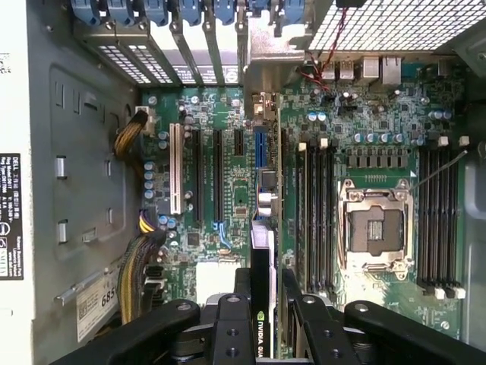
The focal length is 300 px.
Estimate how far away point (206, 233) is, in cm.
29.8
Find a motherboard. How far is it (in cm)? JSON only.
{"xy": [358, 148], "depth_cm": 29.5}
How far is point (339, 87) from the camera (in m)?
0.290
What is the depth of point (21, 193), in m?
0.152
